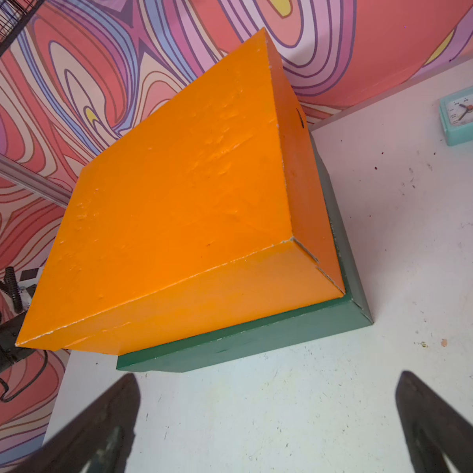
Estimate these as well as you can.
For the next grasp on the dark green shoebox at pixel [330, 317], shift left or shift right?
right

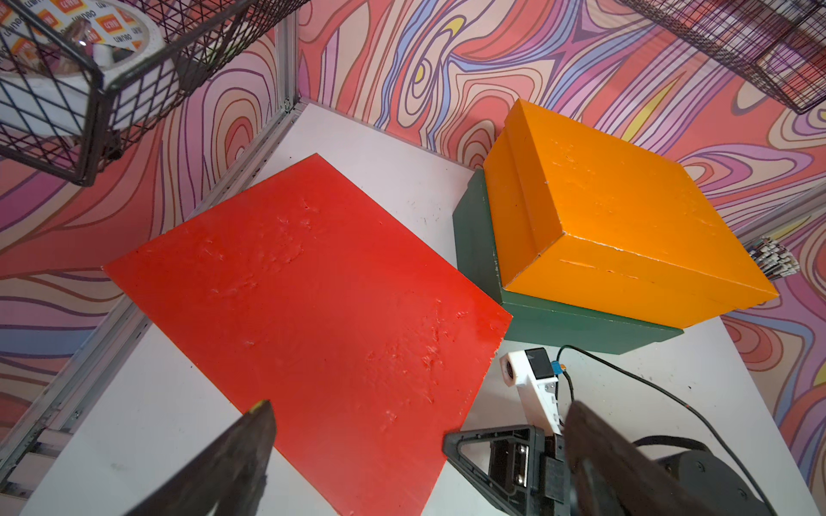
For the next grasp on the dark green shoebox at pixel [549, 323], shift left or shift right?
right

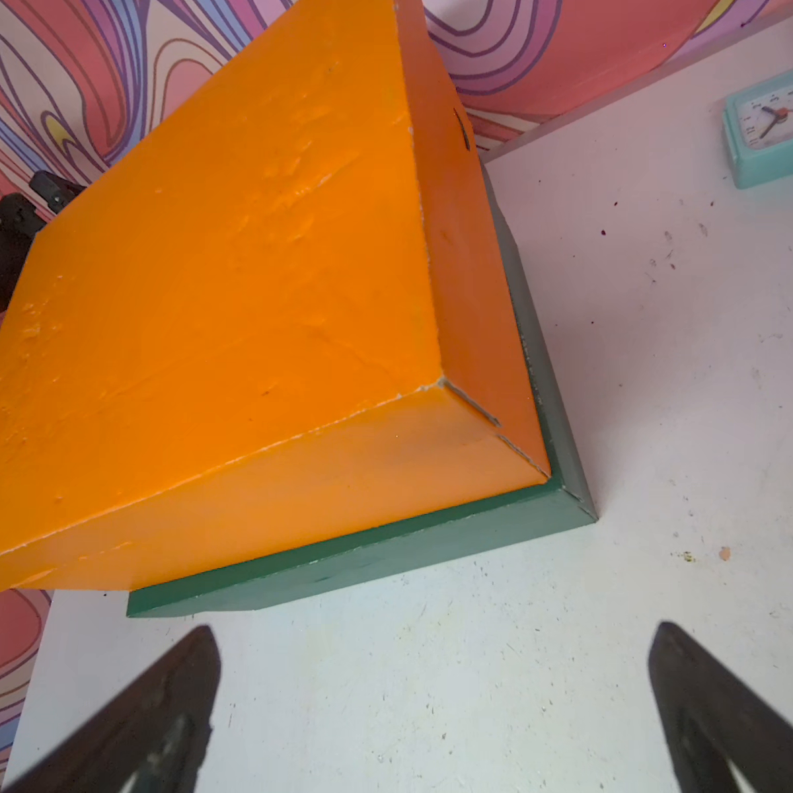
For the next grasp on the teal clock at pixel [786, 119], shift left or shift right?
right

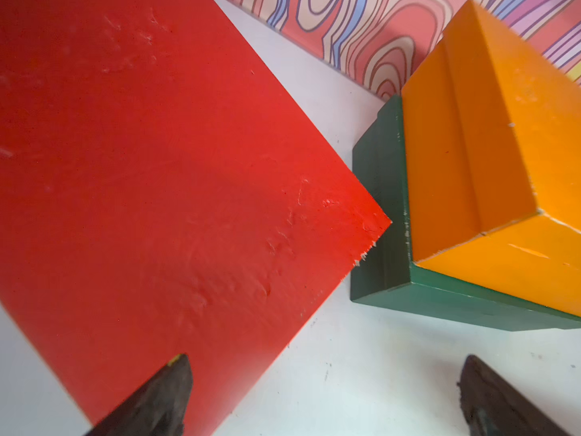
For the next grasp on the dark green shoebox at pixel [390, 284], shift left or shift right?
right

